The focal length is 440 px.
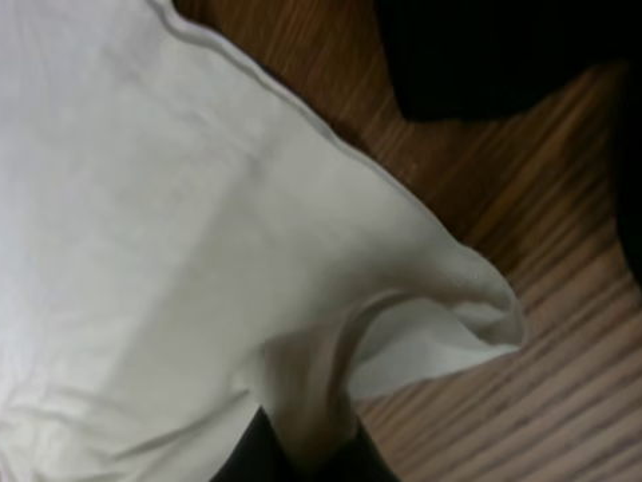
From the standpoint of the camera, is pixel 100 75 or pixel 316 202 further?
pixel 100 75

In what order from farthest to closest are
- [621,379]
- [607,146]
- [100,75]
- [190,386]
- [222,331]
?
[190,386]
[222,331]
[100,75]
[621,379]
[607,146]

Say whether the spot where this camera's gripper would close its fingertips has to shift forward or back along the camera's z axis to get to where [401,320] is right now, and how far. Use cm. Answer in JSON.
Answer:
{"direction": "forward", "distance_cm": 6.7}

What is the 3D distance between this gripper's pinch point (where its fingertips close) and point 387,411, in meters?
0.103

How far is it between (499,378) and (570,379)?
0.022 meters

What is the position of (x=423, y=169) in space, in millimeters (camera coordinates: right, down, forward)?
(33, -23, 140)

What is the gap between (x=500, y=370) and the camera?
0.155m

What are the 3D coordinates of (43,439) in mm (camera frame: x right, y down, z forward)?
(-243, 174, 368)

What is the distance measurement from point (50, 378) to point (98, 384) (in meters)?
0.059

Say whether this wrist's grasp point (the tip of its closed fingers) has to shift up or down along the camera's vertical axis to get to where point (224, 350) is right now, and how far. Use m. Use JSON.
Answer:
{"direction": "down", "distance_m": 0.020}

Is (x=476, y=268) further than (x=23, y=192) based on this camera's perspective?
No

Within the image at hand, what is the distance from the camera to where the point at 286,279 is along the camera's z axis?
18.0 centimetres

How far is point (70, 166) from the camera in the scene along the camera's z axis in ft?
0.703

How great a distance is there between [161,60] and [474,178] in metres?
0.125

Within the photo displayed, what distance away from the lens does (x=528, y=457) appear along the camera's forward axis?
0.163 metres

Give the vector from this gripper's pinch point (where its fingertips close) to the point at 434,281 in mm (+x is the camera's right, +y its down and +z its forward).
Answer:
(43, -20, 58)

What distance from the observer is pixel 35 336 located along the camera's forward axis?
30.4 cm

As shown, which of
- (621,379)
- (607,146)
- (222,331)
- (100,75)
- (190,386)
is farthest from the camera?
(190,386)

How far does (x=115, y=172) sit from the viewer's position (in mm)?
201

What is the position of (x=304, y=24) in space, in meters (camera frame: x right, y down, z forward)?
(-0.005, -0.069, 0.139)

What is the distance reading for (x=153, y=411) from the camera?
0.270 metres

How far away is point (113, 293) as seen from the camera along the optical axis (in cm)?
24.0

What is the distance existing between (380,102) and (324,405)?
96mm

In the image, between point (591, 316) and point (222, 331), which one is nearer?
point (591, 316)

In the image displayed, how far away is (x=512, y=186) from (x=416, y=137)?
0.032m

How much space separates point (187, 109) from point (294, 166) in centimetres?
5.1

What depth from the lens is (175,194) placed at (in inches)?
7.45
